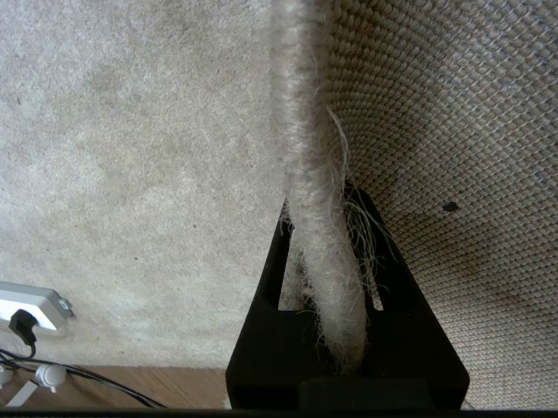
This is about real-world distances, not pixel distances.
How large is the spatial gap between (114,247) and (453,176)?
36.7cm

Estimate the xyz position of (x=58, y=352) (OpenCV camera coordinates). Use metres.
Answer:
(-0.409, 0.267, 0.706)

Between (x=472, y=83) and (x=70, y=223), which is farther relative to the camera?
(x=70, y=223)

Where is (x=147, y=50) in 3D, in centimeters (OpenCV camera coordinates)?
(-9.1, -11.1, 26.6)

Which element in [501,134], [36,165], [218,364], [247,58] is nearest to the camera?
[501,134]

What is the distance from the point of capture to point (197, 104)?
0.921 feet

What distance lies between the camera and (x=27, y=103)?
33.2 cm

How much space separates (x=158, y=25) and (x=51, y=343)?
0.659 m

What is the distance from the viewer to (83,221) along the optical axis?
0.419 meters

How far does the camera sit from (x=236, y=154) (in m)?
0.299

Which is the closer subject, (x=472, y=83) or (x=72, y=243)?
(x=472, y=83)

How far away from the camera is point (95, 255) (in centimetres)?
45.6

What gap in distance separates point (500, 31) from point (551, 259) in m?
0.138

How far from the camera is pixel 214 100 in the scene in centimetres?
27.4

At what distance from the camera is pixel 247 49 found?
243 millimetres

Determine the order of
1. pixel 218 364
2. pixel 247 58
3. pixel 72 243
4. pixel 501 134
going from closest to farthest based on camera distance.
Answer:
pixel 501 134, pixel 247 58, pixel 72 243, pixel 218 364

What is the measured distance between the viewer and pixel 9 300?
548 mm

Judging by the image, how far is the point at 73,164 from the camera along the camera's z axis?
365 mm

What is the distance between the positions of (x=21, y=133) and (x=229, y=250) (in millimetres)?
222

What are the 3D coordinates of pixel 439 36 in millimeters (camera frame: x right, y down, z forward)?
(68, -73, 157)

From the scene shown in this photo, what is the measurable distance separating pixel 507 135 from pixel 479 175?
41 mm

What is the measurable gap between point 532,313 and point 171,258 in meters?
0.332

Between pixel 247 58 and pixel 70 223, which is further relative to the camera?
pixel 70 223
